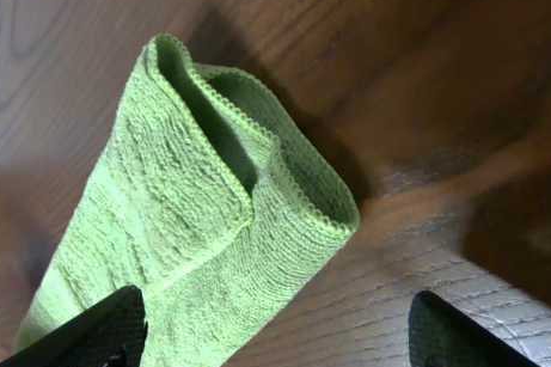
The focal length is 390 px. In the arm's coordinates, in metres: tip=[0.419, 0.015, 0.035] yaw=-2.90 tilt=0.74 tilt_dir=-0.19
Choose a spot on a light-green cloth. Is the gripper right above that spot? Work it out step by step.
Light-green cloth: pixel (215, 214)
Going straight down, the gripper lands at: (360, 268)
Error right in the image ≈ -0.054 m
Error up in the image ≈ 0.012 m
Image right, in the arm's axes = (cos(yaw), sin(yaw)) = (cos(-2.90), sin(-2.90)) = (-0.971, -0.239)
Image up, in the arm's axes = (-sin(yaw), cos(yaw)) = (0.239, -0.971)
Move = error right × image right + error up × image up = -0.054 × (-0.971, -0.239) + 0.012 × (0.239, -0.971) = (0.055, 0.001) m
Goal = tip + move = (0.419, 0.015) + (0.055, 0.001) = (0.474, 0.016) m
Distance to move = √(0.055² + 0.001²) = 0.055 m
Lined up (within 0.02 m)? 0.055 ≥ 0.02, so no
